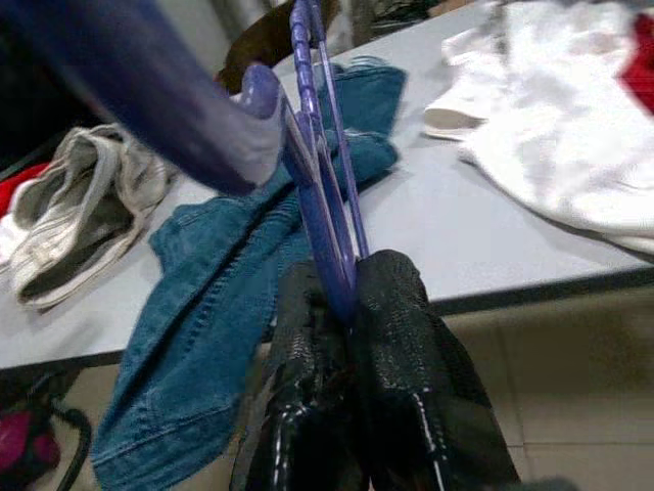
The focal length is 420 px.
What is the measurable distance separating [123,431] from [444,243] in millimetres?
226

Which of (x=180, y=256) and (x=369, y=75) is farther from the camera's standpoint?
(x=369, y=75)

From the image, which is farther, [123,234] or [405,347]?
[123,234]

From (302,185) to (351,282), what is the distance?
19 mm

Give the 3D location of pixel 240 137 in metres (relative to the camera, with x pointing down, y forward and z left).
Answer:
(-0.013, 0.052, 0.011)

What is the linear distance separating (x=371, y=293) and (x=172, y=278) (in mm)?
250

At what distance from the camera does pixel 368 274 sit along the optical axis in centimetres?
7.7

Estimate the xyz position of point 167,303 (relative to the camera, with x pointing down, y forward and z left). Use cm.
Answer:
(4.2, 27.7, 10.8)

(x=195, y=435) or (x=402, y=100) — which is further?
(x=402, y=100)

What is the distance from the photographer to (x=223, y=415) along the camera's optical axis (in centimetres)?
24.9

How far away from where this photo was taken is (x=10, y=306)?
1.501 ft

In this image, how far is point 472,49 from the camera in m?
0.494

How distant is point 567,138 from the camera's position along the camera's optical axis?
0.916 feet

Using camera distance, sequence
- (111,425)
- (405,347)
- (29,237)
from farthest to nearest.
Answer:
(29,237) → (111,425) → (405,347)

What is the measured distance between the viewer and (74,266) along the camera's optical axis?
1.432ft

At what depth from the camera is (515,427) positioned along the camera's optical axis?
812mm

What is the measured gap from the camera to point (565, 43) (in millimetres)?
367

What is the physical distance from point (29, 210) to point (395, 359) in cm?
57.7

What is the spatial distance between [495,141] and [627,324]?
2.587 feet

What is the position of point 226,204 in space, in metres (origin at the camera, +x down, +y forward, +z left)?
(-0.029, 0.327, 0.080)

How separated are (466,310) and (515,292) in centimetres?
2.9

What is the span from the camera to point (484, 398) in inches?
2.32

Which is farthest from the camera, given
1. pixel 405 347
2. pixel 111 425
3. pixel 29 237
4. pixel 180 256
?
pixel 29 237
